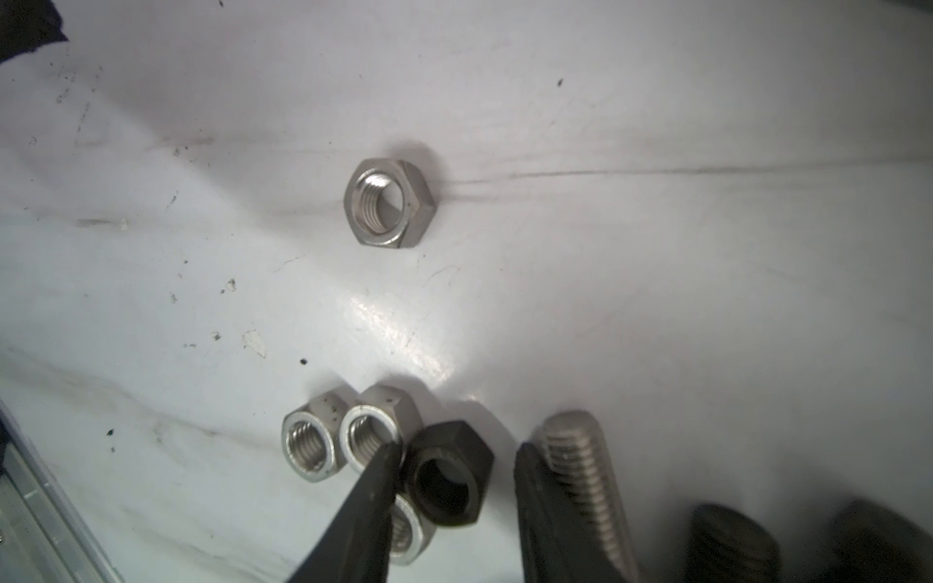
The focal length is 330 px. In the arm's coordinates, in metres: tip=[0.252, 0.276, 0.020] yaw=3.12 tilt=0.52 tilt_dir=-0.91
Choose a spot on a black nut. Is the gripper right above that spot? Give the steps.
Black nut: at (448, 462)
Spot straight below the gripper: (451, 462)
Error right in the picture ≈ -0.003 m
Error up in the picture ≈ -0.003 m
Picture right, in the arm's axes = (cos(yaw), sin(yaw)) = (cos(3.12), sin(3.12)) = (-1.000, 0.022)
Picture up, in the arm's axes = (-sin(yaw), cos(yaw)) = (-0.022, -1.000)
Move = error right × picture right + error up × picture up = -0.003 × (-1.000, 0.022) + (-0.003) × (-0.022, -1.000) = (0.003, 0.003) m
New position = tip + move = (0.252, 0.276) + (0.003, 0.003) = (0.255, 0.279) m
Length of the move = √(0.003² + 0.003²) = 0.004 m
Lined up (within 0.02 m)? 0.004 < 0.02, so yes
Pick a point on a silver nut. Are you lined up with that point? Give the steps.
Silver nut: at (403, 227)
Spot straight below the gripper: (451, 462)
Error right in the picture ≈ -0.013 m
Error up in the picture ≈ 0.064 m
Picture right, in the arm's axes = (cos(yaw), sin(yaw)) = (cos(3.12), sin(3.12)) = (-1.000, 0.022)
Picture up, in the arm's axes = (-sin(yaw), cos(yaw)) = (-0.022, -1.000)
Move = error right × picture right + error up × picture up = -0.013 × (-1.000, 0.022) + 0.064 × (-0.022, -1.000) = (0.012, -0.064) m
New position = tip + move = (0.252, 0.276) + (0.012, -0.064) = (0.264, 0.212) m
Length of the move = √(0.012² + (-0.064)²) = 0.065 m
Lined up (within 0.02 m)? 0.065 ≥ 0.02, so no
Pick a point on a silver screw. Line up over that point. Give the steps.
Silver screw: at (571, 438)
Spot straight below the gripper: (451, 462)
Error right in the picture ≈ 0.032 m
Error up in the picture ≈ 0.015 m
Picture right, in the arm's axes = (cos(yaw), sin(yaw)) = (cos(3.12), sin(3.12)) = (-1.000, 0.022)
Picture up, in the arm's axes = (-sin(yaw), cos(yaw)) = (-0.022, -1.000)
Move = error right × picture right + error up × picture up = 0.032 × (-1.000, 0.022) + 0.015 × (-0.022, -1.000) = (-0.032, -0.014) m
New position = tip + move = (0.252, 0.276) + (-0.032, -0.014) = (0.220, 0.262) m
Length of the move = √((-0.032)² + (-0.014)²) = 0.035 m
Lined up already (within 0.02 m)? 0.035 ≥ 0.02, so no
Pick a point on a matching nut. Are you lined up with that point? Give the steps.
Matching nut: at (384, 418)
Spot straight below the gripper: (451, 462)
Error right in the picture ≈ -0.021 m
Error up in the picture ≈ 0.010 m
Picture right, in the arm's axes = (cos(yaw), sin(yaw)) = (cos(3.12), sin(3.12)) = (-1.000, 0.022)
Picture up, in the arm's axes = (-sin(yaw), cos(yaw)) = (-0.022, -1.000)
Move = error right × picture right + error up × picture up = -0.021 × (-1.000, 0.022) + 0.010 × (-0.022, -1.000) = (0.021, -0.010) m
New position = tip + move = (0.252, 0.276) + (0.021, -0.010) = (0.273, 0.266) m
Length of the move = √(0.021² + (-0.010)²) = 0.023 m
Lined up (within 0.02 m)? 0.023 ≥ 0.02, so no
